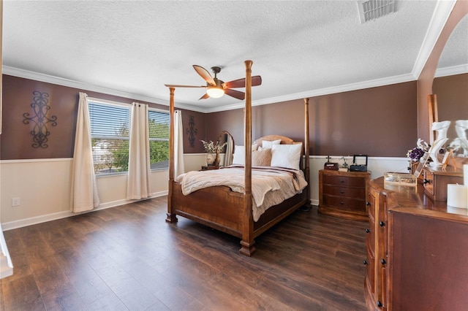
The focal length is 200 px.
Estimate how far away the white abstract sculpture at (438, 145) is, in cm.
150.6
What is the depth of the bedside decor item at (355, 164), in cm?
346.7
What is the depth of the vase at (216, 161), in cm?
554.1
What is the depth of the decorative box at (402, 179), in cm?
159.9
